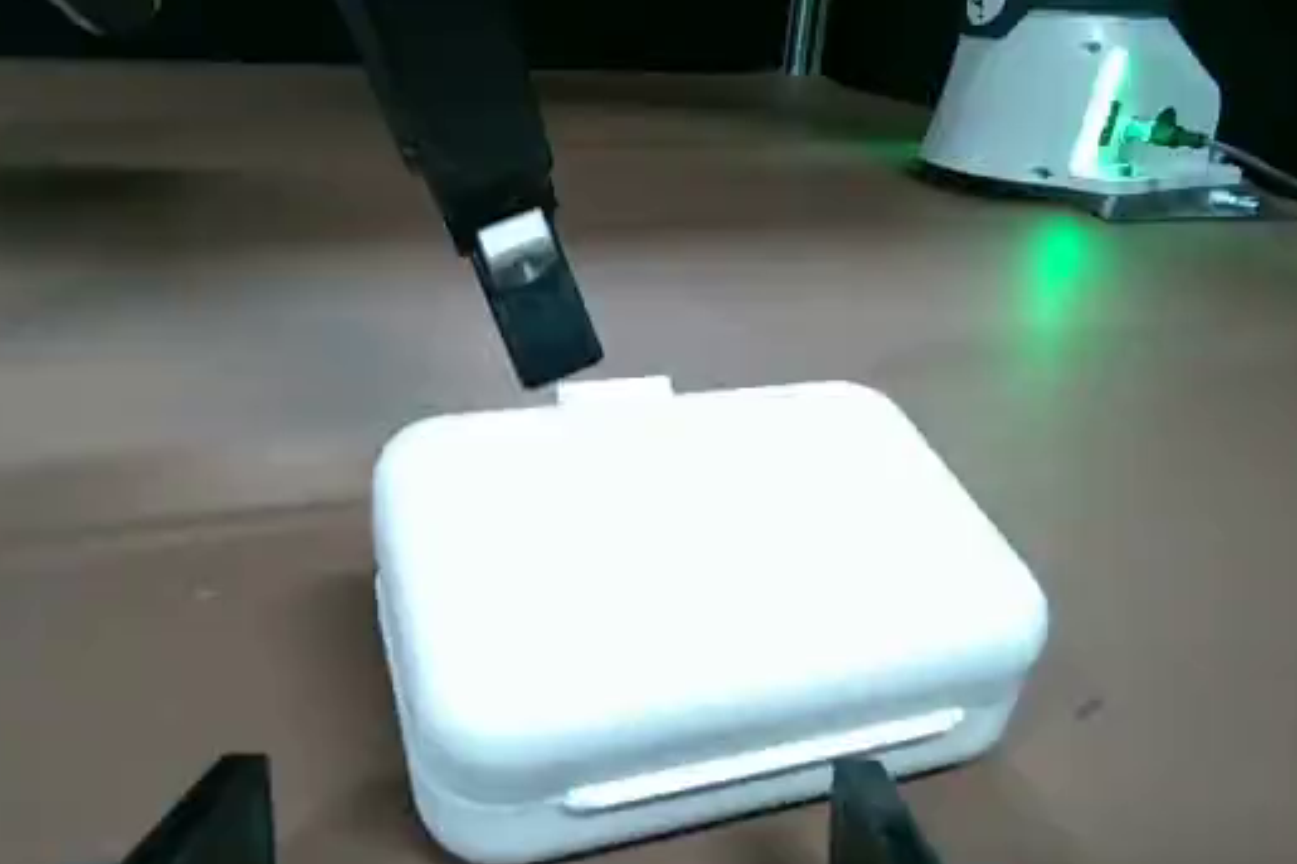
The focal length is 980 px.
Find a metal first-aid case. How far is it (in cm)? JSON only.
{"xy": [663, 603], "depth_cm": 15.3}
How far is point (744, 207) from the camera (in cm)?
57.2
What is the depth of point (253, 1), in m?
1.080
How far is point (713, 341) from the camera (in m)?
0.369
